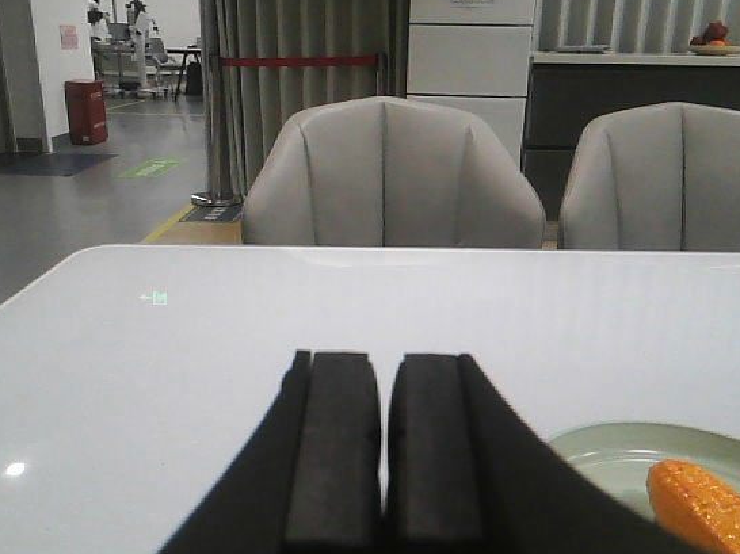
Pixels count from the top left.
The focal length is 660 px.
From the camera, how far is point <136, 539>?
15.1 inches
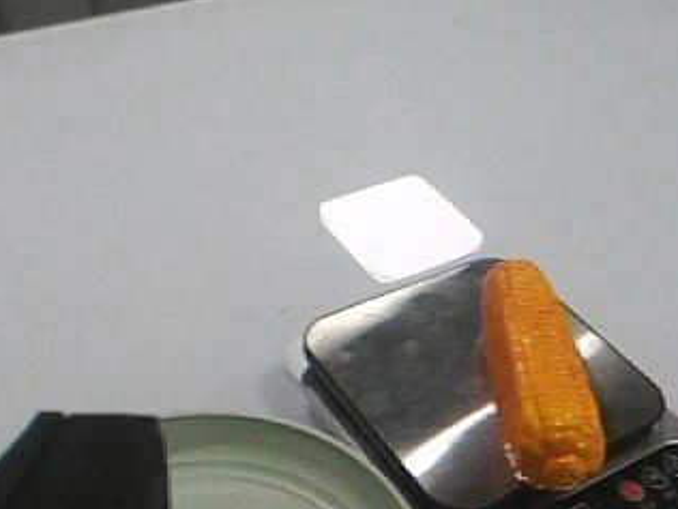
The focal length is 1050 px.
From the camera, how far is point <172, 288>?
24.0 inches
